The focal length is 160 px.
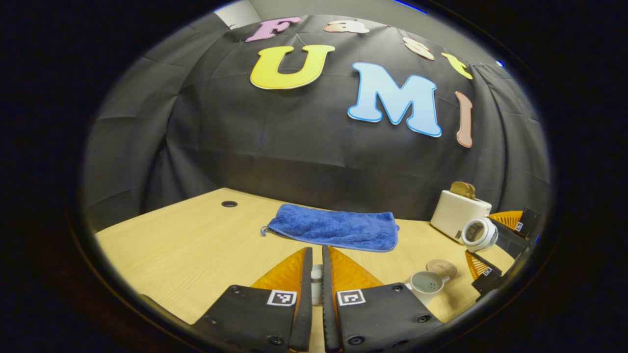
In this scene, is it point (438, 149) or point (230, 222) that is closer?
point (230, 222)

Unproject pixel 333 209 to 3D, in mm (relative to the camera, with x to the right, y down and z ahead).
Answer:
(62, 127, 593)

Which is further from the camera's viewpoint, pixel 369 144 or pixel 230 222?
pixel 369 144

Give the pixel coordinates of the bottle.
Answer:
[479,234]

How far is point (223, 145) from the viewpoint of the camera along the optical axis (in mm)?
579

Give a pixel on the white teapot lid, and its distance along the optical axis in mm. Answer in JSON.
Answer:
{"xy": [316, 286], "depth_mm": 74}

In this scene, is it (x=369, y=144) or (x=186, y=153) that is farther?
(x=186, y=153)

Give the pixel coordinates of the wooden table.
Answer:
(172,245)

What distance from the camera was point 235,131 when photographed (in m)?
0.56

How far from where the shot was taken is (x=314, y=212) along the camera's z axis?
0.48m

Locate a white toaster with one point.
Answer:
(458, 215)

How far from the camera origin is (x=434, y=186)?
1.727ft

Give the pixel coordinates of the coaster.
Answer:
[441, 267]

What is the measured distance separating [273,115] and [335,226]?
0.49 m

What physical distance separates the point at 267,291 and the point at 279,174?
549 mm

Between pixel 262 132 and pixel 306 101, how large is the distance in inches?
8.39

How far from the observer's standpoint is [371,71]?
469 millimetres

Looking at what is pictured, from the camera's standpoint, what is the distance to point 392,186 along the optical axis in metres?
0.55

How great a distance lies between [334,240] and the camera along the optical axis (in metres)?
0.37

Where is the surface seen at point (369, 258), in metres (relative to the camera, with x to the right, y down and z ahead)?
(0.121, 0.208, 0.313)

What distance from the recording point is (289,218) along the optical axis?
401 mm

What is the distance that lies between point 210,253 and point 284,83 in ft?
2.08

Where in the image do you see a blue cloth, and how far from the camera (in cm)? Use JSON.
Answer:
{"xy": [333, 228], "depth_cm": 39.6}
